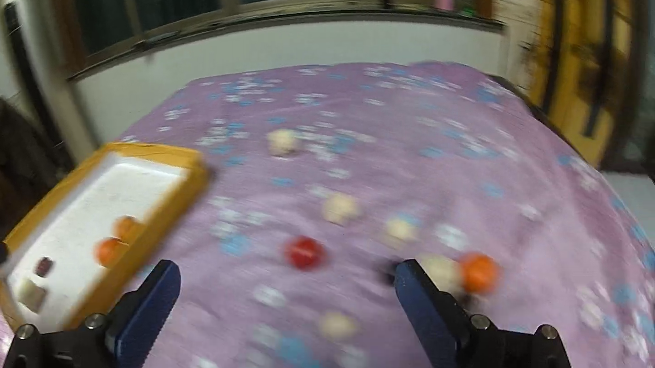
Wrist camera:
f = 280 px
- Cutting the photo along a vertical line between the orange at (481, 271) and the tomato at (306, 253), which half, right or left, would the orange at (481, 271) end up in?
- right
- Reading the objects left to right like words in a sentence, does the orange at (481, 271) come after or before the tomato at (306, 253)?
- after
